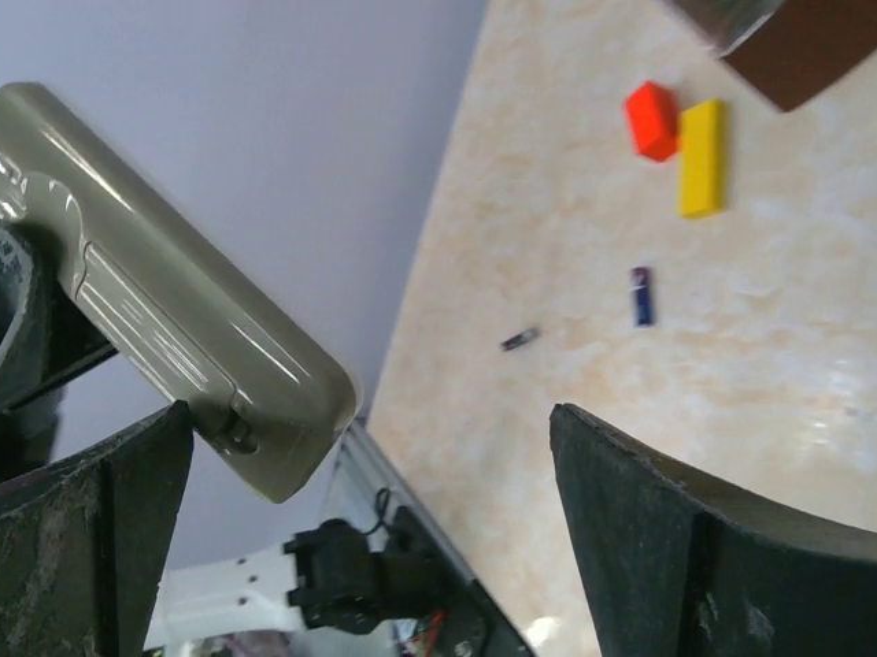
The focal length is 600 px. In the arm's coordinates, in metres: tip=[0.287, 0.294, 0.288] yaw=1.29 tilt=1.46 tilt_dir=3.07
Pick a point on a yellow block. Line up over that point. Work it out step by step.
Yellow block: pixel (703, 119)
Going straight down, the gripper lands at: (371, 414)
Offset right in the image ~ -0.024 m, after correcting for the viewing angle (in raw pixels, the point is right of the landing spot)
Offset up in the image ~ 0.250 m
Image right, in the arm's axes = (cos(yaw), sin(yaw)) = (cos(1.29), sin(1.29)) = (0.277, 0.961)
Image up, in the arm's axes = (-sin(yaw), cos(yaw)) = (-0.961, 0.277)
Move = offset right * image right + offset up * image up = -0.024 * (0.277, 0.961) + 0.250 * (-0.961, 0.277) = (-0.247, 0.046) m
New position = tip + move = (0.287, 0.294) + (-0.247, 0.046) = (0.040, 0.340) m
Distance to move = sqrt((-0.247)**2 + 0.046**2) = 0.251 m
Already lined up (within 0.02 m)? 0.251 >= 0.02, so no
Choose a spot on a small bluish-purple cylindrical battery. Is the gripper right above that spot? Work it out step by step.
Small bluish-purple cylindrical battery: pixel (641, 277)
Going straight down, the gripper lands at: (371, 414)
Offset right in the image ~ -0.104 m, after correcting for the viewing angle (in raw pixels, the point is right of the landing spot)
Offset up in the image ~ 0.176 m
Image right, in the arm's axes = (cos(yaw), sin(yaw)) = (cos(1.29), sin(1.29)) = (0.277, 0.961)
Image up, in the arm's axes = (-sin(yaw), cos(yaw)) = (-0.961, 0.277)
Move = offset right * image right + offset up * image up = -0.104 * (0.277, 0.961) + 0.176 * (-0.961, 0.277) = (-0.198, -0.051) m
New position = tip + move = (0.287, 0.294) + (-0.198, -0.051) = (0.089, 0.243) m
Distance to move = sqrt((-0.198)**2 + (-0.051)**2) = 0.204 m
Lined up (within 0.02 m)? 0.204 >= 0.02, so no
